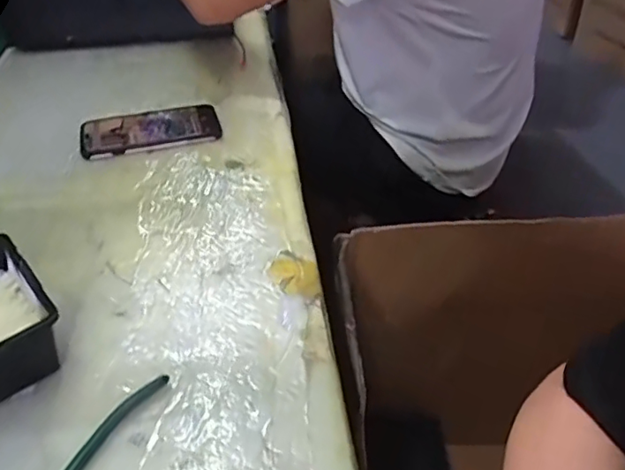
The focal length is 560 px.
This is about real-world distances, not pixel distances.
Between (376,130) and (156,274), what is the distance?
20.86 inches

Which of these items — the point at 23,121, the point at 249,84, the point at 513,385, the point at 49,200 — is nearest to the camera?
the point at 49,200

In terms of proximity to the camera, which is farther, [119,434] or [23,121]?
[23,121]

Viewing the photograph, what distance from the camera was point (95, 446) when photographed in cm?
38.1

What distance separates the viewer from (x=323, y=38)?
109.1 centimetres

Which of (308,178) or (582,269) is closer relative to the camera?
(582,269)

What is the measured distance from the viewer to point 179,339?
17.54 inches

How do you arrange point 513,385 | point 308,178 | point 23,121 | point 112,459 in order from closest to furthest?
1. point 112,459
2. point 23,121
3. point 513,385
4. point 308,178

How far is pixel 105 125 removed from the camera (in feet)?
2.251

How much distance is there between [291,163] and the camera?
0.637 m

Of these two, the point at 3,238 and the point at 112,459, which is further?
the point at 3,238

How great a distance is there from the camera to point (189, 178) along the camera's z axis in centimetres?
61.0

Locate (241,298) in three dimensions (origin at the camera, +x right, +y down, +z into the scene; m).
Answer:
(-0.061, 0.054, 0.479)

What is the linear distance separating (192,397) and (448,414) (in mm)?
638

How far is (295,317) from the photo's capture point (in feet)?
1.516

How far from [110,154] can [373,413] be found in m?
0.583

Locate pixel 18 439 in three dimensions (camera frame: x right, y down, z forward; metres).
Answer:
(-0.199, 0.139, 0.380)

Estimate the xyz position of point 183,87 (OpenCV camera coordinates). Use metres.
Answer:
(-0.182, -0.208, 0.788)

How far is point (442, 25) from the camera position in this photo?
0.785m

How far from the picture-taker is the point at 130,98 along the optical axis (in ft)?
2.491

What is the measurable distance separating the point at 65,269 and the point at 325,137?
0.579 metres

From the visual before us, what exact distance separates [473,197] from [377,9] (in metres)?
0.358

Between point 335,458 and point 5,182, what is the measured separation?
1.563ft
